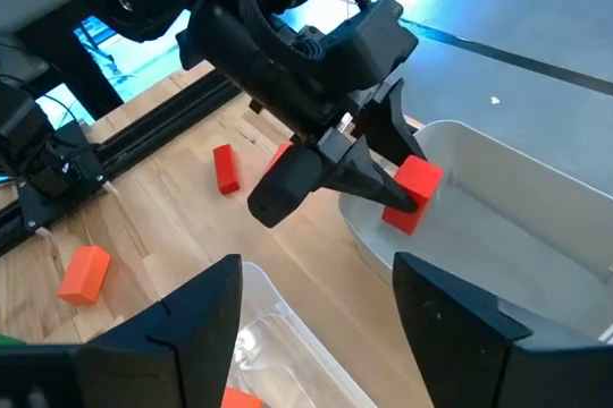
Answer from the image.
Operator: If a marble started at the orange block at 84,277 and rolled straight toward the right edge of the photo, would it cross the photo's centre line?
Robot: yes
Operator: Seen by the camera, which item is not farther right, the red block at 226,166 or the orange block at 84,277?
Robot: the orange block
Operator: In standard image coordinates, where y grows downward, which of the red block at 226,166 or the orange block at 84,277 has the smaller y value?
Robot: the red block
